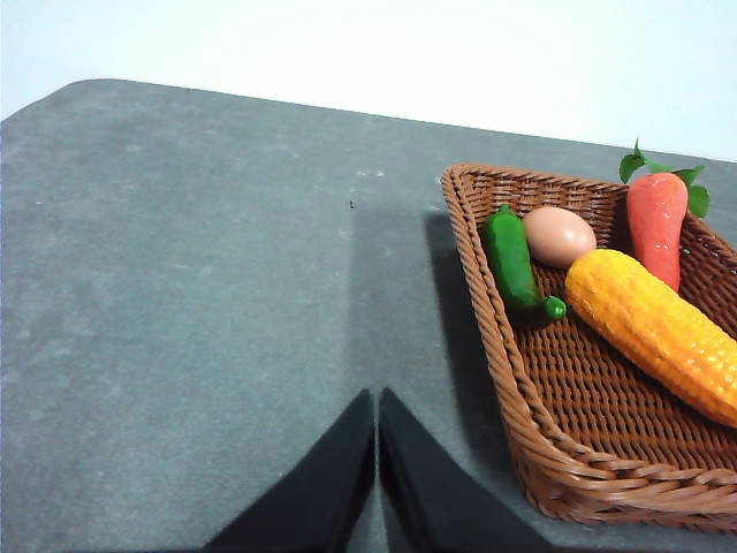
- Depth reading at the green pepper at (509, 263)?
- Around 35.7 centimeters
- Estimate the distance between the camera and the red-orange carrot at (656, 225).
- Around 37.9 centimeters
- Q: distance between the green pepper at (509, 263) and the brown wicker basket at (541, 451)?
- Around 18.4 centimeters
